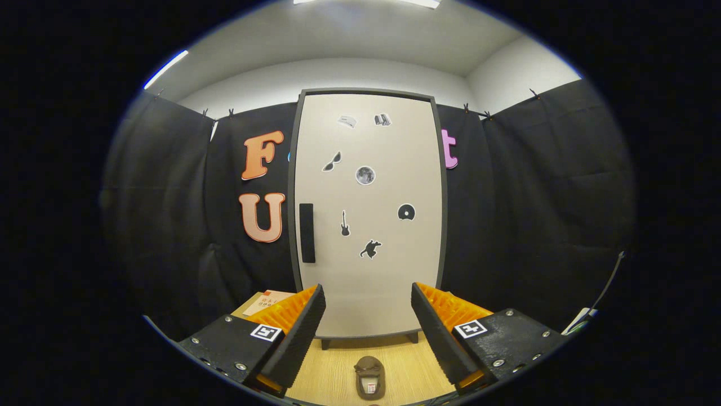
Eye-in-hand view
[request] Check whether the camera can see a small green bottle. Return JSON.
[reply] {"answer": false}
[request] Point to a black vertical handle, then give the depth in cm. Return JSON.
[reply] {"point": [306, 232], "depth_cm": 37}
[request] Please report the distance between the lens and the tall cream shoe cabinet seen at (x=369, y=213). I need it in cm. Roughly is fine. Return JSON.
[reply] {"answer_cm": 40}
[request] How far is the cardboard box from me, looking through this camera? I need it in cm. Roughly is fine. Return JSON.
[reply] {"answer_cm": 60}
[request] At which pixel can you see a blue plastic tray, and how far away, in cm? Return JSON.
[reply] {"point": null, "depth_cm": null}
